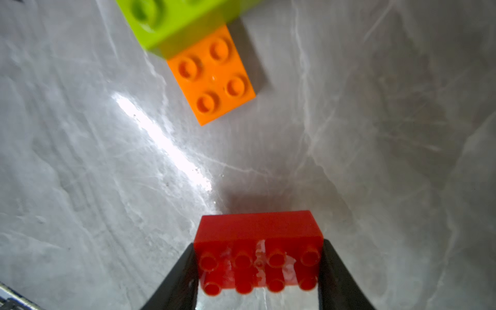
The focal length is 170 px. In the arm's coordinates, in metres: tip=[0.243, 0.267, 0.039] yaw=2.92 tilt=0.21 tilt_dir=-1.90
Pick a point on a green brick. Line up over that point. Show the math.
Green brick: pixel (169, 24)
Where the gripper would land: (247, 253)
Error right in the picture ≈ -0.028 m
Error up in the picture ≈ 0.099 m
Picture right, in the arm's axes = (cos(yaw), sin(yaw)) = (cos(2.92), sin(2.92)) = (-0.976, 0.220)
Picture up, in the arm's axes = (-sin(yaw), cos(yaw)) = (-0.220, -0.976)
Move = error right · picture right + error up · picture up = -0.028 · (-0.976, 0.220) + 0.099 · (-0.220, -0.976) = (0.006, -0.103) m
Goal = tip + move = (0.243, 0.267) + (0.006, -0.103) = (0.249, 0.164) m
Distance to move = √(0.006² + (-0.103)²) = 0.103 m
Lined up before the move (within 0.02 m)? 0.103 ≥ 0.02, so no
